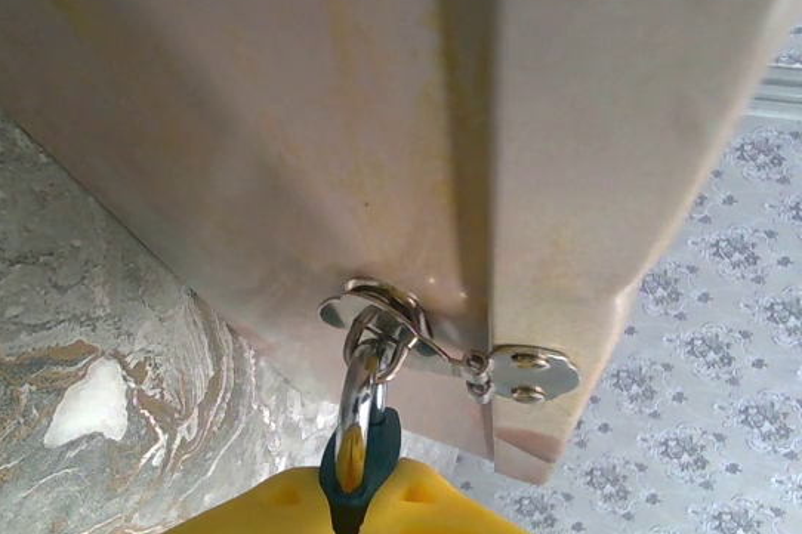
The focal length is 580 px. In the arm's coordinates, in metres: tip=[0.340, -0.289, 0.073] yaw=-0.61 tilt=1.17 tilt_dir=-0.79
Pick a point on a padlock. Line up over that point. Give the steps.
Padlock: pixel (360, 434)
Where the gripper would land: (84, 403)
Error right in the image ≈ 0.004 m
Error up in the image ≈ 0.012 m, after correcting for the viewing angle (in raw pixels, the point is below the landing spot)
Image right, in the arm's axes = (cos(yaw), sin(yaw)) = (cos(-0.61), sin(-0.61)) = (0.820, -0.573)
Image up, in the arm's axes = (-sin(yaw), cos(yaw)) = (0.573, 0.820)
Move = error right × image right + error up × image up = 0.004 × (0.820, -0.573) + 0.012 × (0.573, 0.820) = (0.010, 0.008) m
New position = tip + move = (0.340, -0.289) + (0.010, 0.008) = (0.350, -0.281) m
Distance to move = √(0.010² + 0.008²) = 0.013 m
Lined up already (within 0.02 m)? 0.013 < 0.02, so yes
